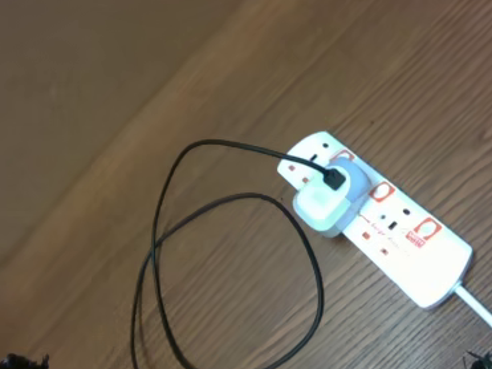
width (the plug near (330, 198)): 2.6 inches.
